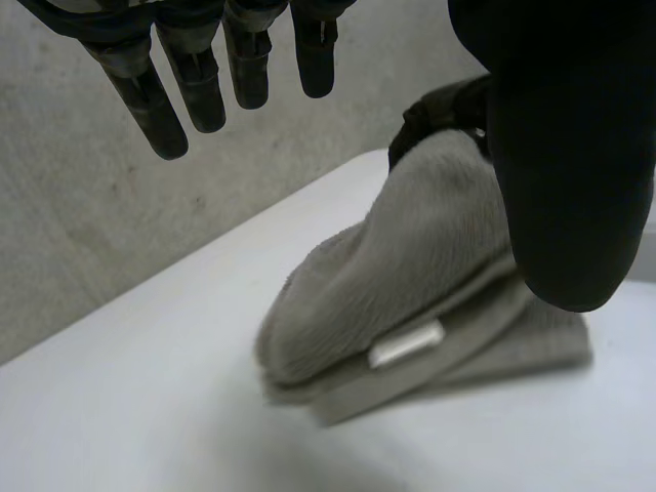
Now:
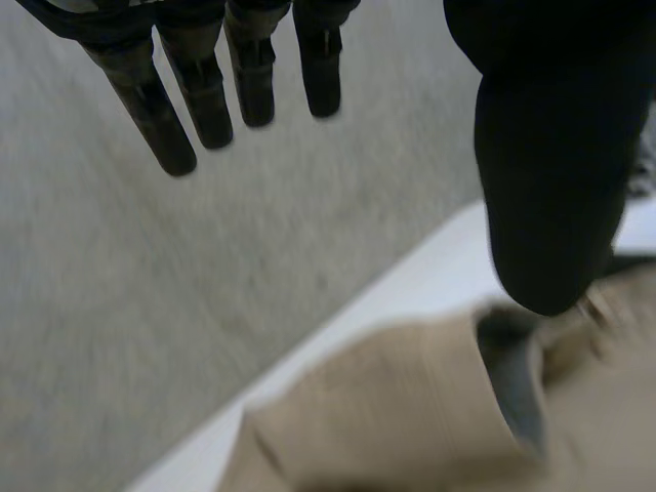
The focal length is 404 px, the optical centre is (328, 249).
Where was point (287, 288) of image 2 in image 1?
[158, 204]
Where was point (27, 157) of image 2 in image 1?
out of view
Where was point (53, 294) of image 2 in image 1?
out of view
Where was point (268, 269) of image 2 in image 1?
[137, 178]
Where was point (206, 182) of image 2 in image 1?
[63, 57]
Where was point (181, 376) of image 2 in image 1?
[9, 289]
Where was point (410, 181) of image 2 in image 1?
[312, 114]
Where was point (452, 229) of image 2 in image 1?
[346, 171]
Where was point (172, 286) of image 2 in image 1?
[3, 179]
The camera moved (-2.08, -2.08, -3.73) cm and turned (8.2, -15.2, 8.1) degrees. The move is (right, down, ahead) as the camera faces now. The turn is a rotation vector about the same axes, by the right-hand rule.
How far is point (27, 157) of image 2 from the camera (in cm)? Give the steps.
Same point in image 1: out of view, so can't triangulate
Depth by eye: about 58.8 cm
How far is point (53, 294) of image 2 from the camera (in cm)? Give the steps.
Same point in image 1: out of view, so can't triangulate
Depth by eye: about 58.5 cm
